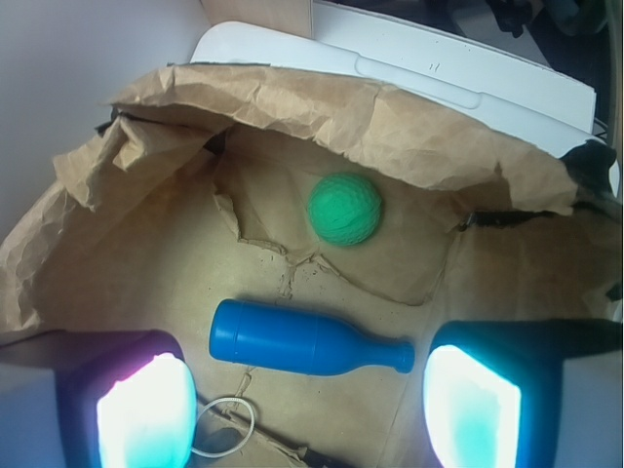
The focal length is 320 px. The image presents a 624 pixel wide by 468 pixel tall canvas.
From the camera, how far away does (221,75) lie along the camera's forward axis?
3.24 inches

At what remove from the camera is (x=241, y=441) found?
185 millimetres

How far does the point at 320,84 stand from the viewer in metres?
0.088

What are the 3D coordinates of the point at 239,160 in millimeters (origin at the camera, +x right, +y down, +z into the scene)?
(-35, -48, 198)

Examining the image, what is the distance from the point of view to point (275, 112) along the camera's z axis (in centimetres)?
8.6

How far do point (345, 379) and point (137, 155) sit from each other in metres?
0.163

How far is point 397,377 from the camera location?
0.598ft

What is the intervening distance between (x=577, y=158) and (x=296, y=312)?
13.7cm

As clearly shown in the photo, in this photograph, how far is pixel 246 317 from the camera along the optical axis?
17.0cm

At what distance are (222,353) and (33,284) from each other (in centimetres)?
9.5

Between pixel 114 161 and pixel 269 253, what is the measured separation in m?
0.123

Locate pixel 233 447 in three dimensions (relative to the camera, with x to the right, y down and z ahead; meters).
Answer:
(-0.037, 0.124, 0.185)

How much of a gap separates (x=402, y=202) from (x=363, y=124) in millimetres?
107

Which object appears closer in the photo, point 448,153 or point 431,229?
point 448,153

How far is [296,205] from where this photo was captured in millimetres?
197

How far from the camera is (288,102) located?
0.281 ft

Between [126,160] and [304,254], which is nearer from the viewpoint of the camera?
[126,160]

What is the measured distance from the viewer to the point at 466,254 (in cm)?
17.1

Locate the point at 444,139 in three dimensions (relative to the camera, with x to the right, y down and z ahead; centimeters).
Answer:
(4.1, -2.7, 8.8)

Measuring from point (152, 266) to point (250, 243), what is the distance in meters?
0.065
